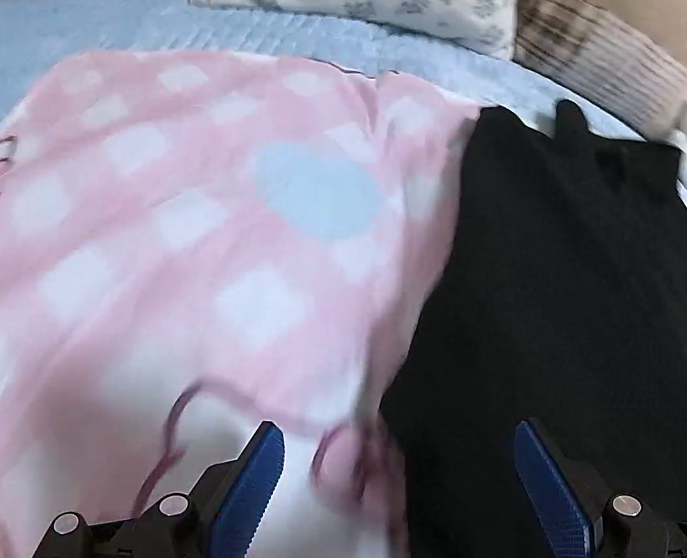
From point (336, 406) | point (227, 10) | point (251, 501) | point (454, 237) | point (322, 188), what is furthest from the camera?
point (227, 10)

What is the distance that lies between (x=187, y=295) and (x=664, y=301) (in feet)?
1.000

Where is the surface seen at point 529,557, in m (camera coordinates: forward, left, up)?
(0.120, -0.072, -0.111)

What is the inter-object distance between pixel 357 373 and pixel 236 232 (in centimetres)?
9.6

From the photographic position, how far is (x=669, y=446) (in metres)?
0.151

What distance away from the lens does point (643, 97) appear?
0.447 meters

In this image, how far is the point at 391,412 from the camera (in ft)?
0.532

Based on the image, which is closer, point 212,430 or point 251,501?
point 251,501

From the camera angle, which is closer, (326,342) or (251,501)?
(251,501)

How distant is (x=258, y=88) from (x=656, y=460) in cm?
35.2

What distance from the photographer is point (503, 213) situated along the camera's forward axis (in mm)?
231

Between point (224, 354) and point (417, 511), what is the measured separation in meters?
0.107

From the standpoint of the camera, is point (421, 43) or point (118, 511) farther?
point (421, 43)

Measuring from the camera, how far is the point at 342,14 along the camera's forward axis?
1.300 feet

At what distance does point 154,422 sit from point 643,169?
1.468ft

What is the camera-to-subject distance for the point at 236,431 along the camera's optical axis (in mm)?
156

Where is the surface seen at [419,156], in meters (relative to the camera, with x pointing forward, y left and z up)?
(0.282, -0.053, 0.090)

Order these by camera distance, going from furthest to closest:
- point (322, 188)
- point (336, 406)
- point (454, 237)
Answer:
point (322, 188) > point (454, 237) > point (336, 406)

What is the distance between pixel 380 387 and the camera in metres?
0.185

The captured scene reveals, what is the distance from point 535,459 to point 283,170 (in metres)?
0.209

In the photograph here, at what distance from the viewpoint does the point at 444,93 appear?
33.7cm

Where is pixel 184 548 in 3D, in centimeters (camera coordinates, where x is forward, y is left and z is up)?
(6.2, 3.4, -5.1)

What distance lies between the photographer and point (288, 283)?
201 millimetres
